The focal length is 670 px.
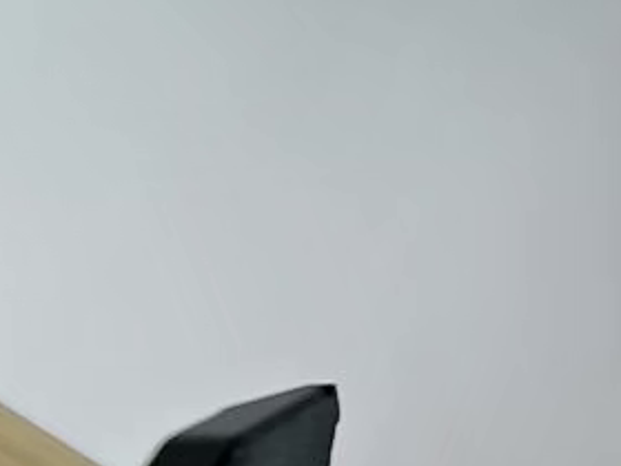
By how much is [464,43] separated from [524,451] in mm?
417

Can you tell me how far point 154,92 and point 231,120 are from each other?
0.215 feet

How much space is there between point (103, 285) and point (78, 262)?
0.026m

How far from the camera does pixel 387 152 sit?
656 mm

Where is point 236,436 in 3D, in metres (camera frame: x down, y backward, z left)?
(0.022, -0.072, 0.008)

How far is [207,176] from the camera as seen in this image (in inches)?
25.04

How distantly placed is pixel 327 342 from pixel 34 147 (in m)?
0.295

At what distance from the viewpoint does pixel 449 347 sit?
2.185 feet

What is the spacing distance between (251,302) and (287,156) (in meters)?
0.138

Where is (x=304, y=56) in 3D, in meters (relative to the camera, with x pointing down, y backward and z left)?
(-0.153, -0.644, 0.002)

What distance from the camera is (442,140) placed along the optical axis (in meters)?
0.661

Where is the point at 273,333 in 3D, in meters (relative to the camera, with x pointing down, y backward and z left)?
(0.096, -0.646, 0.035)

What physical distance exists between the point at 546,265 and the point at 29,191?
480 millimetres

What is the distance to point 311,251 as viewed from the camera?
64.9 centimetres

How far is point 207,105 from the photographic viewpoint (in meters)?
0.634

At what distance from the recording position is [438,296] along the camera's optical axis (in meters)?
0.664

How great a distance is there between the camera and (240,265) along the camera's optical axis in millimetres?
642

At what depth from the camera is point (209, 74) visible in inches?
24.96
